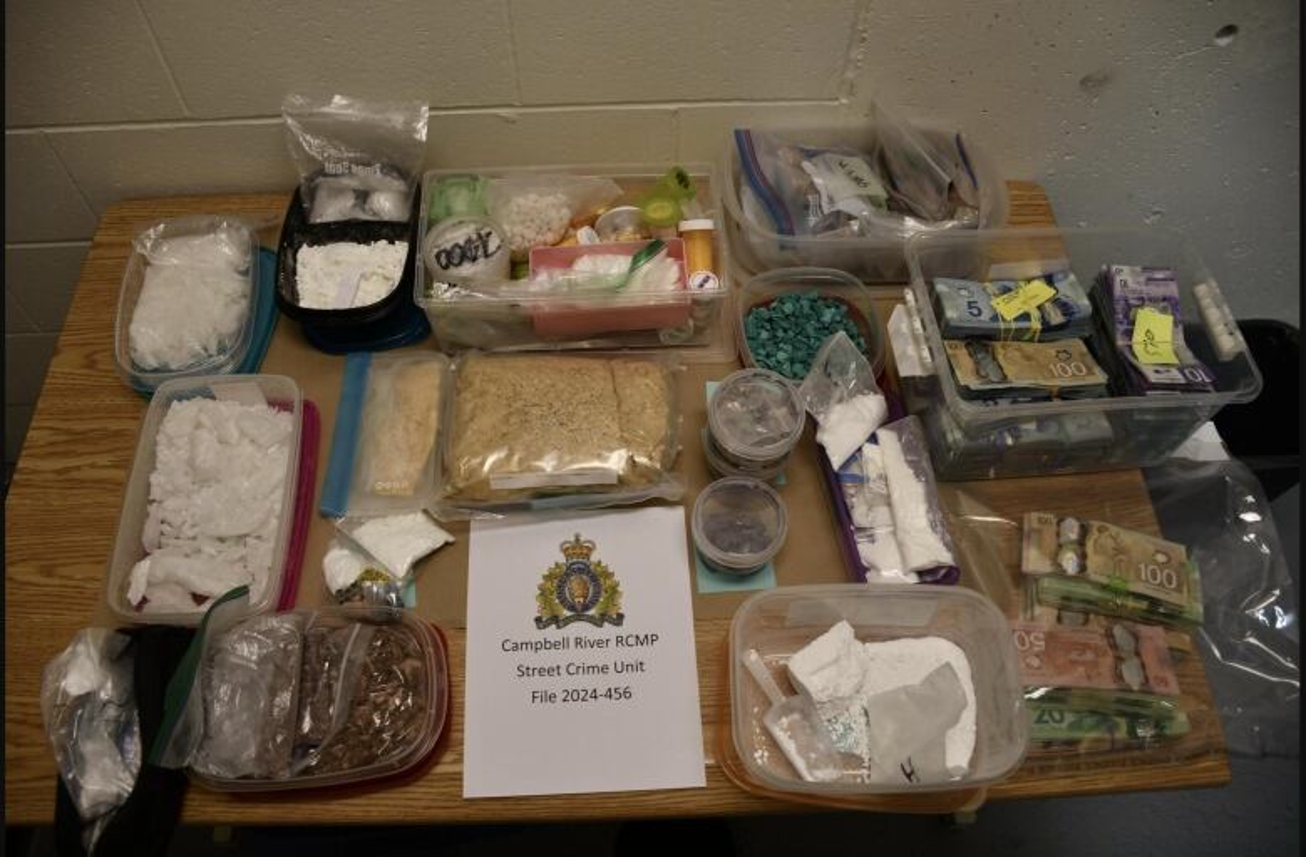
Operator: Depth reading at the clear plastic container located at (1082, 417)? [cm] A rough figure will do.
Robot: 89
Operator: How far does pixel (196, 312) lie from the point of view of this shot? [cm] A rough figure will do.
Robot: 96
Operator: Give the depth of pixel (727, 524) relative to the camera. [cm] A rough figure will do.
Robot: 90
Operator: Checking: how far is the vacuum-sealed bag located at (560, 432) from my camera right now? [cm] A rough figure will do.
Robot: 88
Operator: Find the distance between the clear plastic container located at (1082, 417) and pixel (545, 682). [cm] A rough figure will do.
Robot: 57
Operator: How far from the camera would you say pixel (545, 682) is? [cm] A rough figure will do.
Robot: 82
